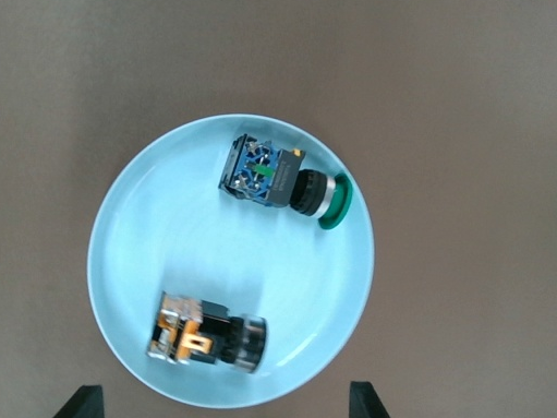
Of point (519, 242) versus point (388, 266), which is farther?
point (519, 242)

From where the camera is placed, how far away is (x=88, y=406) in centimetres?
13.2

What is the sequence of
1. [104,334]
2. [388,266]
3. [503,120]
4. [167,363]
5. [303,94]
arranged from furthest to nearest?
[503,120] > [388,266] > [303,94] > [167,363] > [104,334]

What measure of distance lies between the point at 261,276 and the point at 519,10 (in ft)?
0.980

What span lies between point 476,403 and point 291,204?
0.840 ft

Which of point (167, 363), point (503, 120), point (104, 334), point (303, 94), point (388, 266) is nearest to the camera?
point (104, 334)

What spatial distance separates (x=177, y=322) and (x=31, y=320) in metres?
0.086

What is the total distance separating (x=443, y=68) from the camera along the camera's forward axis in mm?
332

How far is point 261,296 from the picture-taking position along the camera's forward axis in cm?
28.5

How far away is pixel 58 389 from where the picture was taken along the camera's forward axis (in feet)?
0.786

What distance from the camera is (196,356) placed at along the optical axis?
0.238 metres

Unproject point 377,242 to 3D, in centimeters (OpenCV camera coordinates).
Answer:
(7.3, 2.6, 31.8)

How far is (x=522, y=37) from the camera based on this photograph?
360 millimetres

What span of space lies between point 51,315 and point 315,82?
0.224 m

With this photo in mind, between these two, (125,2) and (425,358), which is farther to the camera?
(425,358)

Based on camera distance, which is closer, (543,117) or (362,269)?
(362,269)

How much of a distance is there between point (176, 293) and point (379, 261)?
153mm

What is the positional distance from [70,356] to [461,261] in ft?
0.978

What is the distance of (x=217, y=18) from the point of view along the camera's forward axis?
266mm

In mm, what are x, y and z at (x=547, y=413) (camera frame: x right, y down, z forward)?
(253, 192, 399)

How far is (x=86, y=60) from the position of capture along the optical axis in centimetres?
23.9

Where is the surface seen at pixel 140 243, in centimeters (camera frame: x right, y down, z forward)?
(-8.4, 2.1, 25.2)

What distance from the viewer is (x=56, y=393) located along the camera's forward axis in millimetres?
239
